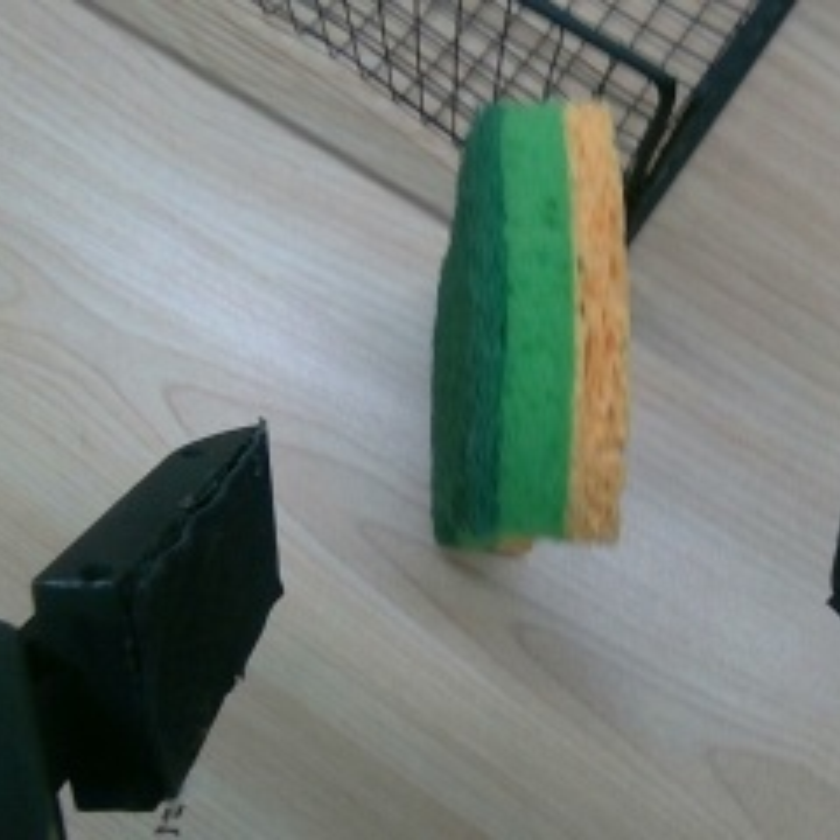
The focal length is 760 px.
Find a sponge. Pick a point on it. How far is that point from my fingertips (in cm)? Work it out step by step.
Where the fingertips would meet: at (548, 463), depth ~ 11.2 cm
Sponge: at (533, 288), depth ~ 11.8 cm
Forward = object depth - fingertip depth = 11.8 - 11.2 = 0.6 cm
Right of the fingertips ~ -0.2 cm
Down from the fingertips ~ -2.7 cm
Straight-line distance = sqrt(forward**2 + right**2 + down**2) = sqrt(0.6**2 + (-0.2)**2 + (-2.7)**2) = 2.8 cm
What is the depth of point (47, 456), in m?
0.21
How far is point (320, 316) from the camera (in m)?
0.22
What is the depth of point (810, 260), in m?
0.24
